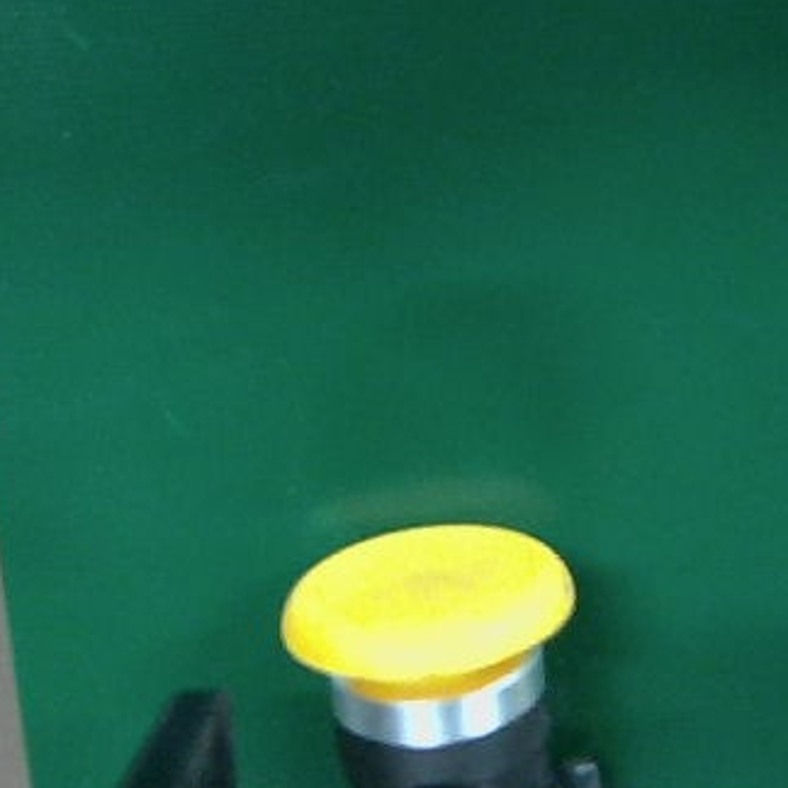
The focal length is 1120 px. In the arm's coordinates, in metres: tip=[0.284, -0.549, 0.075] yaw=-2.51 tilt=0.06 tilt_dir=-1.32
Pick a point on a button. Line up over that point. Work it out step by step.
Button: pixel (429, 604)
Going straight down, the gripper lands at: (569, 708)
Offset right in the image ≈ -0.020 m
Offset up in the image ≈ 0.021 m
Image right, in the arm's axes = (cos(yaw), sin(yaw)) = (cos(-2.51), sin(-2.51)) = (-0.807, -0.590)
Image up, in the arm's axes = (-sin(yaw), cos(yaw)) = (0.590, -0.807)
Move = offset right · image right + offset up · image up = -0.020 · (-0.807, -0.590) + 0.021 · (0.590, -0.807) = (0.029, -0.005) m
New position = tip + move = (0.284, -0.549) + (0.029, -0.005) = (0.313, -0.554) m
Distance to move = √(0.029² + (-0.005)²) = 0.029 m
Lined up to begin with (within 0.02 m)? 0.029 ≥ 0.02, so no
